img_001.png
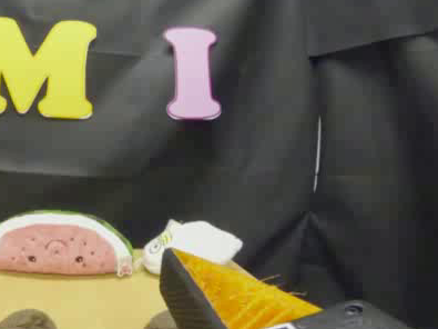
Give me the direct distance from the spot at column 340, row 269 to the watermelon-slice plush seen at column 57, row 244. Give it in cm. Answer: Between the spot at column 340, row 269 and the watermelon-slice plush seen at column 57, row 244, the distance is 82.7 cm.
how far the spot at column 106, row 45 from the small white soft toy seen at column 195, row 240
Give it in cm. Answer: The spot at column 106, row 45 and the small white soft toy seen at column 195, row 240 sit about 64.2 cm from each other.
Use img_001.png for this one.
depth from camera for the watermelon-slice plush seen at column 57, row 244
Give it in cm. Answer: The camera is separated from the watermelon-slice plush seen at column 57, row 244 by 61.3 cm.
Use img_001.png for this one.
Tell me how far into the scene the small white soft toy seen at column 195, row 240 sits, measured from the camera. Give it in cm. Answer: Looking through the camera, the small white soft toy seen at column 195, row 240 is about 69.8 cm away.
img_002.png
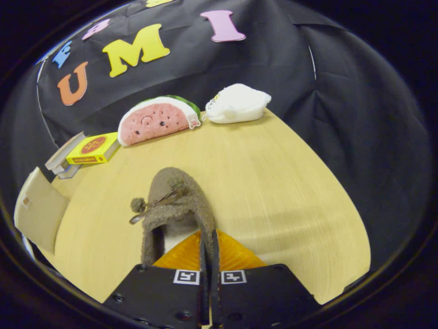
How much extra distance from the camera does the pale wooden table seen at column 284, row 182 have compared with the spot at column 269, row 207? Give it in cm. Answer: The camera's distance to the pale wooden table seen at column 284, row 182 is greater than its distance to the spot at column 269, row 207 by 3.1 cm.
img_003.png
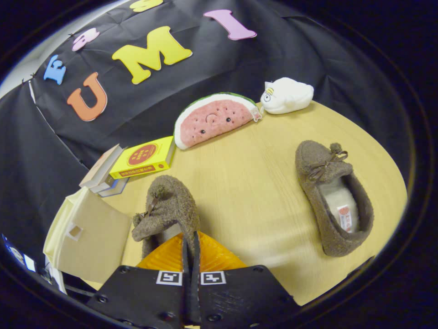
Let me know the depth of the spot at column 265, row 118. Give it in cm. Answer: The range from the camera to the spot at column 265, row 118 is 48.4 cm.
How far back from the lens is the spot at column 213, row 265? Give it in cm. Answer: The distance between the lens and the spot at column 213, row 265 is 7.9 cm.
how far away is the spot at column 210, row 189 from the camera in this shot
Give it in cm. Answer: From the viewpoint of this photo, the spot at column 210, row 189 is 33.5 cm away.
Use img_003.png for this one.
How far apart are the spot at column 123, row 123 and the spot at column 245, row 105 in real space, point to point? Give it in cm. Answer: A string stretched from the spot at column 123, row 123 to the spot at column 245, row 105 would measure 69.6 cm.
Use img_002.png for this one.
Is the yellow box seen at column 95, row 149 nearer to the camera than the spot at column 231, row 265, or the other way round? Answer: The spot at column 231, row 265 and the yellow box seen at column 95, row 149 differ in depth, and the closer of them is the spot at column 231, row 265.
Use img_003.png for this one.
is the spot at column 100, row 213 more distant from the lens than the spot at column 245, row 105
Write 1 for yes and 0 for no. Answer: 0
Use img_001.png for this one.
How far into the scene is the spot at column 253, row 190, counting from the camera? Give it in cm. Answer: The distance from the camera to the spot at column 253, row 190 comes out to 110.3 cm.
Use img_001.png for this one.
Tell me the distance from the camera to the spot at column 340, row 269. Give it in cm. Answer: Seen from the camera, the spot at column 340, row 269 lies at a depth of 101.9 cm.
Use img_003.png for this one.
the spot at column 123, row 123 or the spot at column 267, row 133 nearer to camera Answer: Comparing the spot at column 123, row 123 with the spot at column 267, row 133, the nearer to the camera is the spot at column 267, row 133.
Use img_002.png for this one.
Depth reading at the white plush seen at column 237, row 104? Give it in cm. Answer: The depth of the white plush seen at column 237, row 104 is 37.0 cm.
